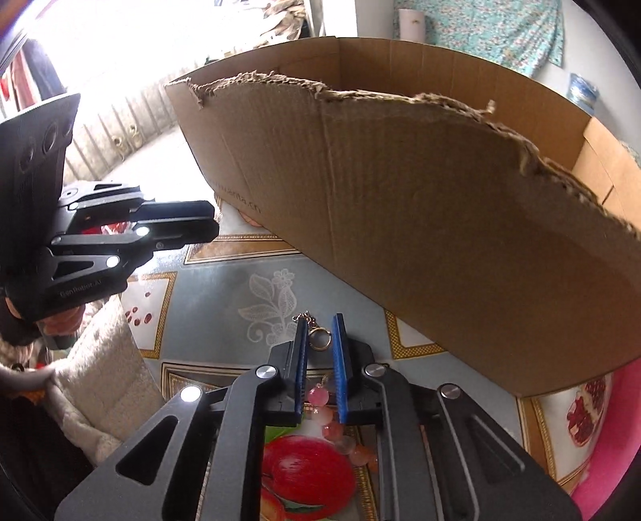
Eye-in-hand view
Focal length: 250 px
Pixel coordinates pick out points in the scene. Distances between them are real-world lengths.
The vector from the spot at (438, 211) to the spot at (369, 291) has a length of 7.5 centimeters.
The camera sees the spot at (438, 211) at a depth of 6.1 centimeters.
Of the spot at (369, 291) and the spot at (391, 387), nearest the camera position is the spot at (391, 387).
